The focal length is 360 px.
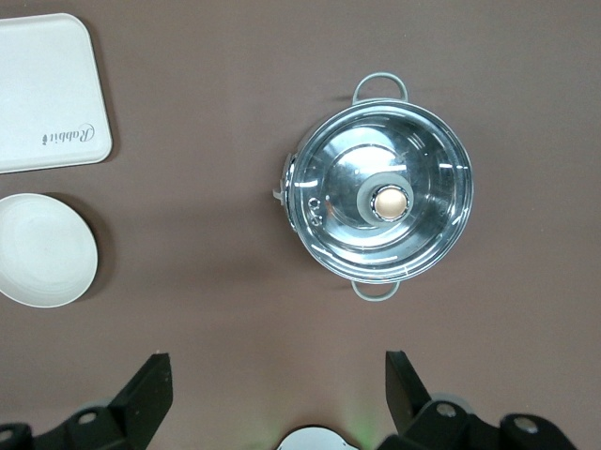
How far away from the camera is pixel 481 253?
630mm

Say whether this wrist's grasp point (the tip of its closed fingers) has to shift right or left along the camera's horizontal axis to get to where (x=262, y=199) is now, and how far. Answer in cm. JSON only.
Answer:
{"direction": "left", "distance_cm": 5.6}

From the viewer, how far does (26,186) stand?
0.601 metres

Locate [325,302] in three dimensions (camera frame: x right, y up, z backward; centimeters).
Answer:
(4.0, -13.5, -64.8)

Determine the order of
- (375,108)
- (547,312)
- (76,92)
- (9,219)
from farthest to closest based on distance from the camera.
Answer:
(547,312) > (9,219) > (76,92) > (375,108)

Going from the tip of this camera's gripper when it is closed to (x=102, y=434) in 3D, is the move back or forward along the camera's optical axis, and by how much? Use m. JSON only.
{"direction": "back", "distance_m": 0.068}

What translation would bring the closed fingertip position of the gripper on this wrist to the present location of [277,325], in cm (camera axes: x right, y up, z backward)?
(-3.5, -12.0, -49.3)

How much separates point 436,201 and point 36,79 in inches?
25.20

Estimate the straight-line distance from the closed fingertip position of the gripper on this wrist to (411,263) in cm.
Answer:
38.6

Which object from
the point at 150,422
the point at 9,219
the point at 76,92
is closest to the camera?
the point at 150,422

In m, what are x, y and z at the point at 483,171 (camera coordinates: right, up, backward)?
(0.299, 0.092, -0.599)

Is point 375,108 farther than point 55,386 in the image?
No

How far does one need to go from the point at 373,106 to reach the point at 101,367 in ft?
2.161

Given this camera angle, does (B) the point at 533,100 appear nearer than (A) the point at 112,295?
Yes

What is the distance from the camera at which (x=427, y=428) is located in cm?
9.6

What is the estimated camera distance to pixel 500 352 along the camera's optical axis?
26.43 inches

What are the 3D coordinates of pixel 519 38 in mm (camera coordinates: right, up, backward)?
(335, 290, -556)

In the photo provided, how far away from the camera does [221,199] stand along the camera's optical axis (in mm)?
607

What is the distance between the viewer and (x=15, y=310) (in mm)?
648

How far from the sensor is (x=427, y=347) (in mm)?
668

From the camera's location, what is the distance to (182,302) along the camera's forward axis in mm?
646

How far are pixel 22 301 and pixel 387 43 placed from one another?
745mm

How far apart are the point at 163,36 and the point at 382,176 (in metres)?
0.402

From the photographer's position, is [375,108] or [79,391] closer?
[375,108]

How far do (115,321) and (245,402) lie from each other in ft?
0.939

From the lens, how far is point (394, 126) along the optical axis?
502 millimetres

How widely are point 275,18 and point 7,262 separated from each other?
60.5cm
